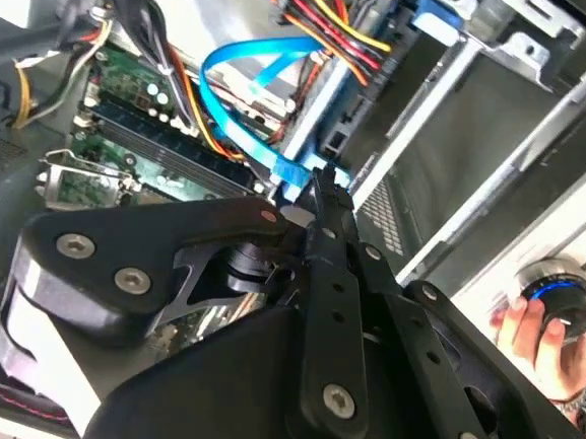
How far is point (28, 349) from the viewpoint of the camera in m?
0.07

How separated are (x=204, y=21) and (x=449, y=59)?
0.680 feet

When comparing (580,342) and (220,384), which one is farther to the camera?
(580,342)

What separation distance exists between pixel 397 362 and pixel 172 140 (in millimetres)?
273

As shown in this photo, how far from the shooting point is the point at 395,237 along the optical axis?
251 millimetres

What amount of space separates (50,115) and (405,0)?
306mm

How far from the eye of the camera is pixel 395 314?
0.09 metres

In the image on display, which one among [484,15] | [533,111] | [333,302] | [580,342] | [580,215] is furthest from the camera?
[580,342]

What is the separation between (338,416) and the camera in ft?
0.20

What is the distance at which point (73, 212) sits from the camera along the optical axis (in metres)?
0.08

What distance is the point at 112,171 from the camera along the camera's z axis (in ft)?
1.14

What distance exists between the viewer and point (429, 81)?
165 millimetres

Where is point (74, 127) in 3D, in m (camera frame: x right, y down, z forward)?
(-0.181, -0.076, 0.334)

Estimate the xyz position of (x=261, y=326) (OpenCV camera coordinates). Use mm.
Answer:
(-6, 21, 79)

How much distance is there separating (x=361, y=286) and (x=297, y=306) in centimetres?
2.9

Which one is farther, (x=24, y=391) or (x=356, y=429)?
(x=24, y=391)

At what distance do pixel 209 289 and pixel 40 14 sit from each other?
0.685 feet

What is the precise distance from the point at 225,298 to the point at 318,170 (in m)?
0.07

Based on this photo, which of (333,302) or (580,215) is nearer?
(333,302)

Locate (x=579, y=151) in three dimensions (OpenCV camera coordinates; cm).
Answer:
(11.1, -2.6, 15.3)

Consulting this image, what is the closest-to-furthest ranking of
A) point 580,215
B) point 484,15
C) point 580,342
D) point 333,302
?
point 333,302
point 484,15
point 580,215
point 580,342

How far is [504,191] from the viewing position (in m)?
0.17

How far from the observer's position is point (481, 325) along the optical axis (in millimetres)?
448
